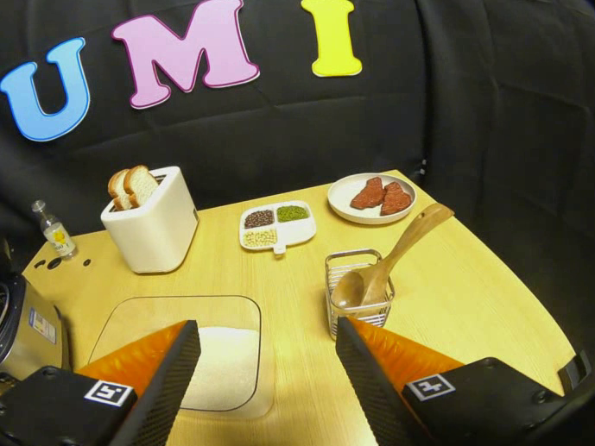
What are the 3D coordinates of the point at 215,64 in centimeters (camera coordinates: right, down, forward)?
(-20.2, -46.5, 58.4)

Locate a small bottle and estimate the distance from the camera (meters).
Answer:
(56, 231), 0.519 meters

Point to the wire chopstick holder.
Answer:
(357,297)

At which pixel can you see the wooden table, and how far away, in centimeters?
(470, 300), 35.0 centimeters

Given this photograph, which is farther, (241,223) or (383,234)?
(241,223)

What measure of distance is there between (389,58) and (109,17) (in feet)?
2.809

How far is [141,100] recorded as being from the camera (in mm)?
572

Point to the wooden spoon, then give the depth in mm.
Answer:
[396, 253], 292 mm

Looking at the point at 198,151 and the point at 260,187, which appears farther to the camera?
the point at 260,187

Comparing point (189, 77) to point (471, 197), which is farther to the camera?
point (471, 197)

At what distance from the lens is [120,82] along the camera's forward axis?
0.524 m

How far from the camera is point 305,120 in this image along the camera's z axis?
75.5 centimetres

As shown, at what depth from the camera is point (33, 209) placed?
1.545ft

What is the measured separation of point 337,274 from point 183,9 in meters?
0.776

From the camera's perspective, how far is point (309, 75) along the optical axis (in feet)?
2.237

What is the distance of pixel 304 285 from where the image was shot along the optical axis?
445 mm

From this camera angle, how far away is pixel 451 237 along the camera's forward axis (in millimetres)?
475

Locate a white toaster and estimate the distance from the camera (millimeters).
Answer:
(155, 231), 458 millimeters

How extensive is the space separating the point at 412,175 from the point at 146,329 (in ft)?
3.368

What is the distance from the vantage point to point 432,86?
0.801 meters

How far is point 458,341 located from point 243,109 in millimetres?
750

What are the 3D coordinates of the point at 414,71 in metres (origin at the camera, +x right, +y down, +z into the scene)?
(0.430, -0.580, 0.767)
